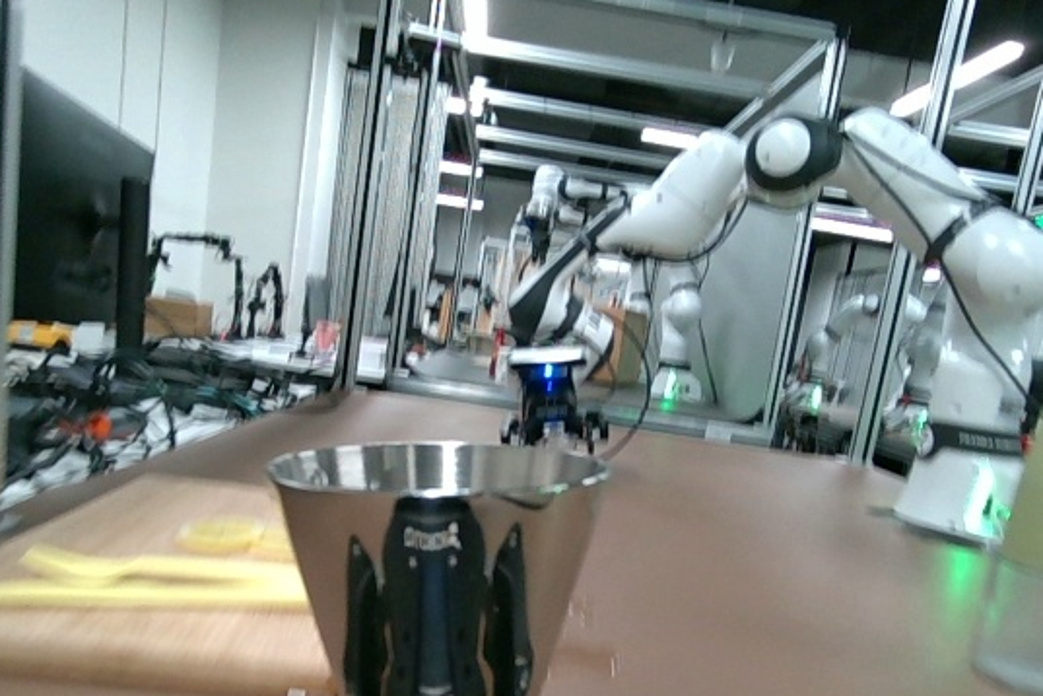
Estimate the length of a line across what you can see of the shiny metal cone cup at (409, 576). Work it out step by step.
True span ≈ 3.9 cm
Endpoints: (301, 564), (569, 594)
Apparent span = √((569 − 301)² + (594 − 564)²) = 270 px
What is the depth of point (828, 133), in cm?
90.1
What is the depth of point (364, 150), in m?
1.562
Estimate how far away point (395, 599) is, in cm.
9.7
